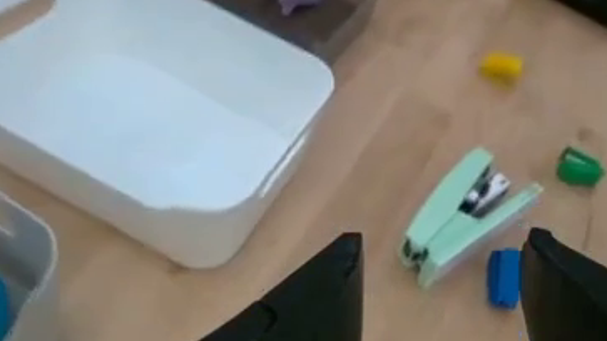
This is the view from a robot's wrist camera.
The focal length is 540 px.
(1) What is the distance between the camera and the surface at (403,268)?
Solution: Approx. 36.0 cm.
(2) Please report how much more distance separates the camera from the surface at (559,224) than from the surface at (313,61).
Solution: Approx. 5.6 cm.
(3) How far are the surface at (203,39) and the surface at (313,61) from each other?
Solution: Approx. 8.5 cm.
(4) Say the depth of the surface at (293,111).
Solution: Approx. 38.5 cm.
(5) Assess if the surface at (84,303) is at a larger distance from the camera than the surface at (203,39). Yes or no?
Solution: No.
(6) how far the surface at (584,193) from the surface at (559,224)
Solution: Approx. 5.1 cm.
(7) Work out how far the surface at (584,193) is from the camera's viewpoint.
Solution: Approx. 43.2 cm.
